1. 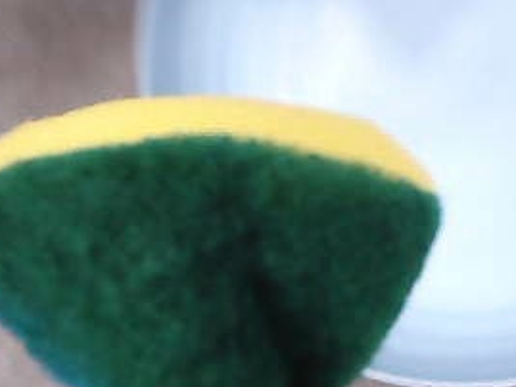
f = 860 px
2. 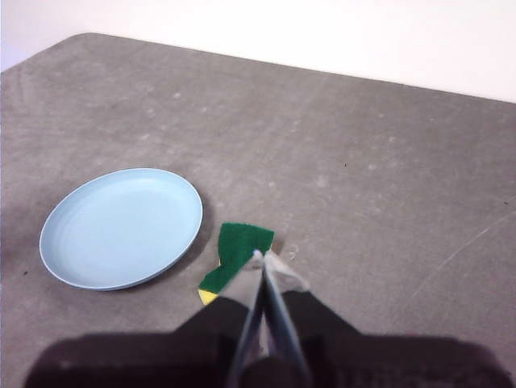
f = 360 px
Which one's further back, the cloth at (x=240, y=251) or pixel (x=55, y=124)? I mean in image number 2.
It would be pixel (x=55, y=124).
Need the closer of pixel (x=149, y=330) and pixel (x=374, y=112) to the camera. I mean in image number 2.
That's pixel (x=149, y=330).
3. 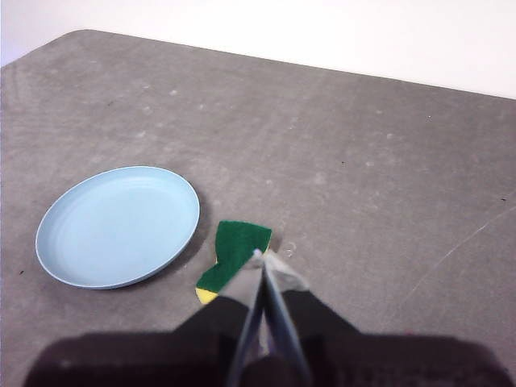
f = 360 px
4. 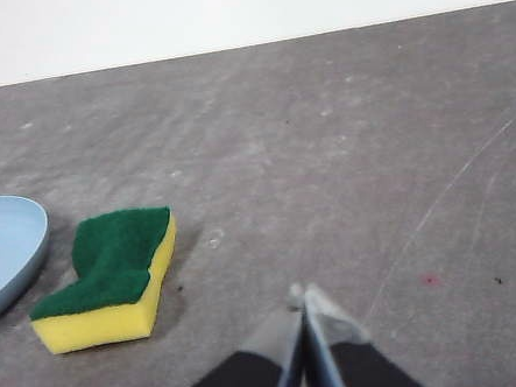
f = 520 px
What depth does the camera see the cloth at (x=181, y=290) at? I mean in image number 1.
9.1 cm or so.
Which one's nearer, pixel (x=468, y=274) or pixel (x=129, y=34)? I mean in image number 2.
Pixel (x=468, y=274).
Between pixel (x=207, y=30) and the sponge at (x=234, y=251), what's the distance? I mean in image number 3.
Looks like 61.8 cm.
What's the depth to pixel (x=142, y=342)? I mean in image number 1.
The camera is 9.3 cm from pixel (x=142, y=342).
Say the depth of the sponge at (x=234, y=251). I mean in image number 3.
It's 41.8 cm away.
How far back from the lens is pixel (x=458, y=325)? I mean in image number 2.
About 38.7 cm from the camera.
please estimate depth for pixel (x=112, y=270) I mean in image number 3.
43.4 cm from the camera.
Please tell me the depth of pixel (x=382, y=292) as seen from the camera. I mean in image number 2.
I'd estimate 41.7 cm.
